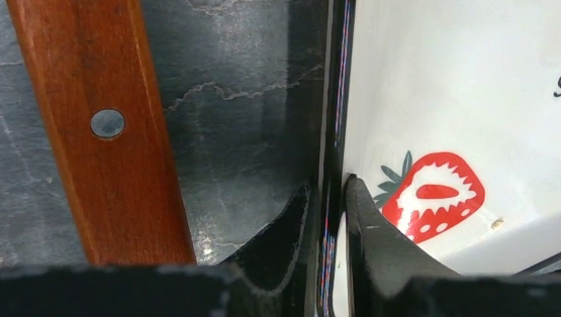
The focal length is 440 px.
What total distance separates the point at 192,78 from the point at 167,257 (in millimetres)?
48

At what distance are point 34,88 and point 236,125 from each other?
0.171 ft

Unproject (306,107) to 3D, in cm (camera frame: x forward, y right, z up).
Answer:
(13.8, 0.9, 1.6)

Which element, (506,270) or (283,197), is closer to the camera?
(283,197)

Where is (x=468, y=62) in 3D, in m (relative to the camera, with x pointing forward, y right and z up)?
(0.152, 0.069, 0.036)

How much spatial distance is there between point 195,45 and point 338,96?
0.044 m

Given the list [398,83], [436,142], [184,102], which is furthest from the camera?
[436,142]

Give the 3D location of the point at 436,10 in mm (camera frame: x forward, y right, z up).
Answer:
(136, 51, 49)

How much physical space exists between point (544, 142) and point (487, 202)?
4.0 cm

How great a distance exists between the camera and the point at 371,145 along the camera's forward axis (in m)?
0.153

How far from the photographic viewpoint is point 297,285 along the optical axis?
7.8 centimetres

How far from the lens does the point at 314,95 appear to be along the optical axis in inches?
5.39

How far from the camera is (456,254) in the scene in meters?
0.207

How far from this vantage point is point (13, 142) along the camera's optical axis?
11.2 centimetres

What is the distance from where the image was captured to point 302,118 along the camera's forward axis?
140mm

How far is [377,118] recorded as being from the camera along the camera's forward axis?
0.148 meters

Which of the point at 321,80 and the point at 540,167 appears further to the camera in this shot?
the point at 540,167

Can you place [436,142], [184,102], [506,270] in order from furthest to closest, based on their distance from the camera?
[506,270] → [436,142] → [184,102]

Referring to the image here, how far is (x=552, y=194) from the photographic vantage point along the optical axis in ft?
0.716

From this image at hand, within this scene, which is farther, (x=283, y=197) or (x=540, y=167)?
(x=540, y=167)

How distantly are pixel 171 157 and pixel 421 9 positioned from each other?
0.088 metres

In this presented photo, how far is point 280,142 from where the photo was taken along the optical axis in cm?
14.1

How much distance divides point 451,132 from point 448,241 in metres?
0.061
